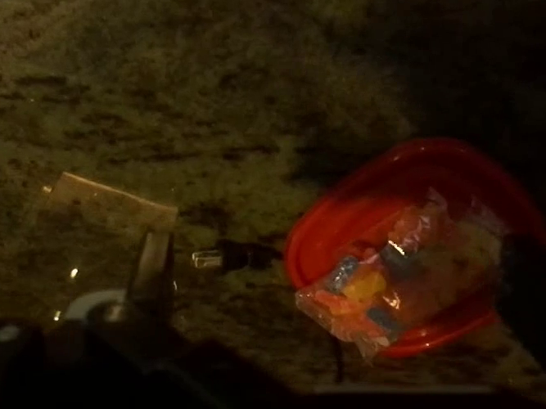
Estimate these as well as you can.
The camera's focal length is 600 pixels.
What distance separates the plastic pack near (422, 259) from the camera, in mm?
388 millimeters.
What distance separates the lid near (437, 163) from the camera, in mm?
366 millimeters.
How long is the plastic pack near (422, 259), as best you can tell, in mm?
136 millimeters.
